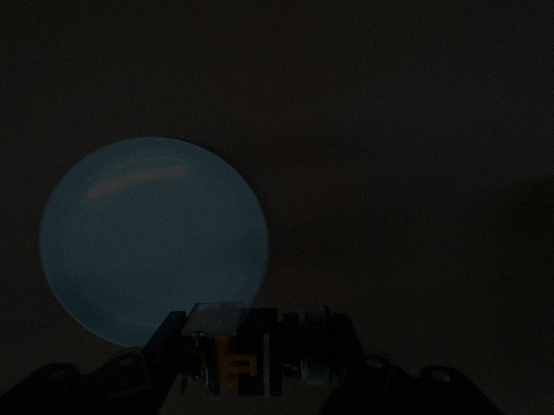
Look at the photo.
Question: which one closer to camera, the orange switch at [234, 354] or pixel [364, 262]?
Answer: The orange switch at [234, 354] is the nearer one.

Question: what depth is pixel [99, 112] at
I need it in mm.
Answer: It's 279 millimeters away.

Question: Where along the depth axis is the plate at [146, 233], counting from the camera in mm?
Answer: About 293 millimeters.

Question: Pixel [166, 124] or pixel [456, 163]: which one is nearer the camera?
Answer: Pixel [166, 124] is closer to the camera.

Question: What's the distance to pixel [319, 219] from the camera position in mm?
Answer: It's about 320 millimeters away.

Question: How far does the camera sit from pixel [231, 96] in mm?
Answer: 293 millimeters, roughly.

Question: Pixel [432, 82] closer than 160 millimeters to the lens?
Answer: no

